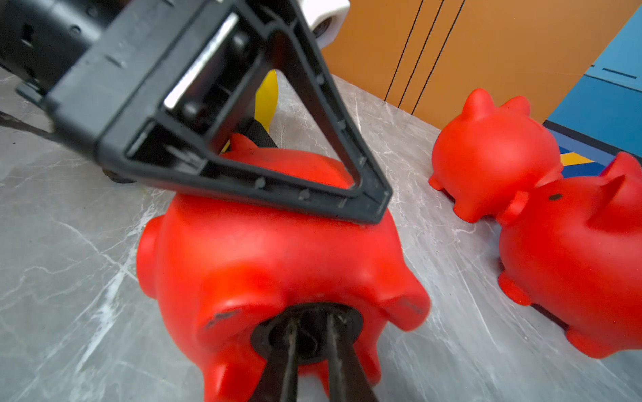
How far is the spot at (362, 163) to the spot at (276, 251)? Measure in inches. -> Somewhere around 1.6 inches.
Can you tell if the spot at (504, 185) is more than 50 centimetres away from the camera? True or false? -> false
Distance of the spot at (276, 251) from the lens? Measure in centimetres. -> 7.2 centimetres, roughly.
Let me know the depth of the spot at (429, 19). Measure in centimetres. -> I'd estimate 43.4 centimetres.
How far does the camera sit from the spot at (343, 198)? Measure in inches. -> Roughly 3.1 inches.
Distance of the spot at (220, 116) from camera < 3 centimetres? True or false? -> false
